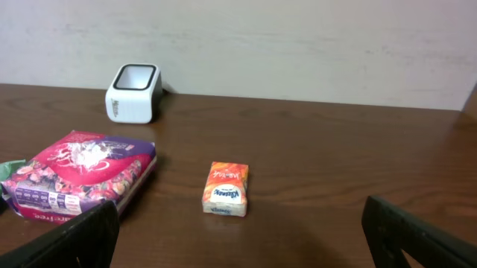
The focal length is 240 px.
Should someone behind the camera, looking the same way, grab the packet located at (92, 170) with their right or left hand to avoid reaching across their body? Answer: left
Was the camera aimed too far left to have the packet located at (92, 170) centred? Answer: no
